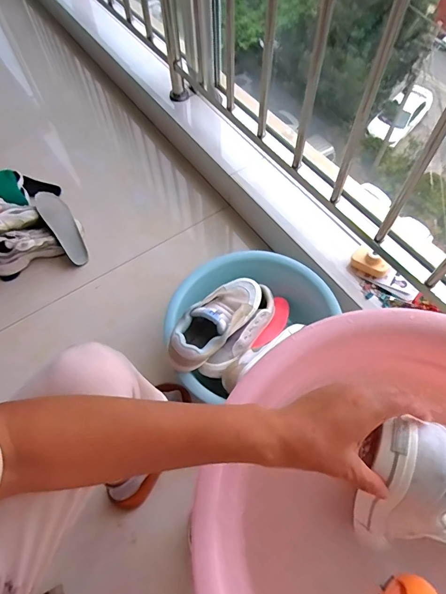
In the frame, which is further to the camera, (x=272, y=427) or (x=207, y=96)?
(x=207, y=96)

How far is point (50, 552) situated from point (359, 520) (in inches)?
12.93

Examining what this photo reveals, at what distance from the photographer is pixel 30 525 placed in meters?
0.367

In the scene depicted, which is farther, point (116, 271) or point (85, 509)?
point (116, 271)

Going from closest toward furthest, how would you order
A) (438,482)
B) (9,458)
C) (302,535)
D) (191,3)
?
(9,458) → (438,482) → (302,535) → (191,3)

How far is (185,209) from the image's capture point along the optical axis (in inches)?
64.36

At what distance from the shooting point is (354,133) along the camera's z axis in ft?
2.163

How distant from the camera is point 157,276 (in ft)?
3.360

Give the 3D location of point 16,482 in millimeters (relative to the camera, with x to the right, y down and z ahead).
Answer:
(-156, 140, 284)

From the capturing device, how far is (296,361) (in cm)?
44.9

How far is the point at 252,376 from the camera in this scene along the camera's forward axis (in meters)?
0.435

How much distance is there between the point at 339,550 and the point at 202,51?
3.599ft

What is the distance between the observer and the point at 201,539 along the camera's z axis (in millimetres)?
374

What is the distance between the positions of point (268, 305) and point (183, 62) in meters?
0.748

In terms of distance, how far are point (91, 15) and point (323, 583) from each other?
2.080m

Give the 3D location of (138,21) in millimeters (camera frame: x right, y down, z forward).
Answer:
(-258, -843, 1153)

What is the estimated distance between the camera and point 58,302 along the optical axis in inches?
37.93

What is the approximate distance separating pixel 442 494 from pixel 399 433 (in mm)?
55

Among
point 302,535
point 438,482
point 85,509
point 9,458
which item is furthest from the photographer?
point 85,509

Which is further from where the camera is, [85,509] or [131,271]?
[131,271]

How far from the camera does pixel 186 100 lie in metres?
1.149

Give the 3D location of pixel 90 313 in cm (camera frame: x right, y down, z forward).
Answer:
(-33.5, 4.1, 95.5)

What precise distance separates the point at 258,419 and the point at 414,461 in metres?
0.138
